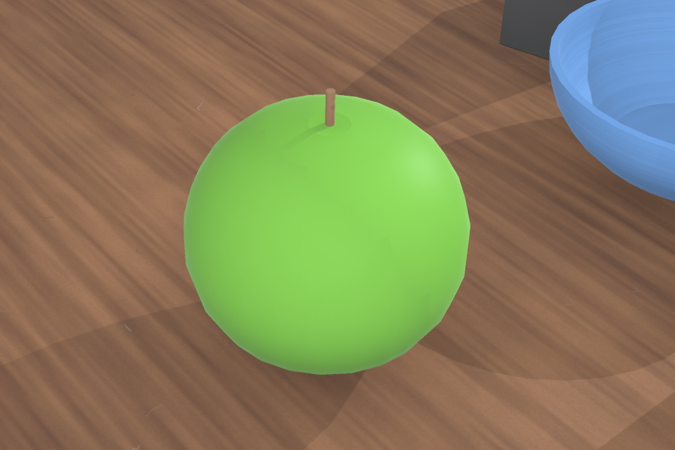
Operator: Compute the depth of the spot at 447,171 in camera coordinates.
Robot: about 12.6 in
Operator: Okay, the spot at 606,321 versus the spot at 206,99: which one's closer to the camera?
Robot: the spot at 606,321
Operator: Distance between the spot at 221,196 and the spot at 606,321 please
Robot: about 5.2 in
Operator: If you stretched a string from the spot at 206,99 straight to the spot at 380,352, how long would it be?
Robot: about 6.9 in
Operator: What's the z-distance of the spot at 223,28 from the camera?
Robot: about 19.7 in
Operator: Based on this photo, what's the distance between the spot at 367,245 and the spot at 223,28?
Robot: about 9.0 in
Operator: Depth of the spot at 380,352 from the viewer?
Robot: about 12.4 in
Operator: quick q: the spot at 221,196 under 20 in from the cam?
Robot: yes
